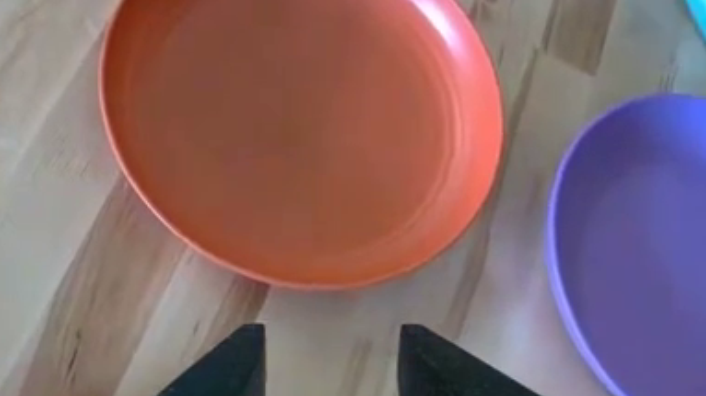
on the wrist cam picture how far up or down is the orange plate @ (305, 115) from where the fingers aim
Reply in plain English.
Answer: Move 0.6 inches up.
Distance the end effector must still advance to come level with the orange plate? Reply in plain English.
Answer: It's 8.6 inches.
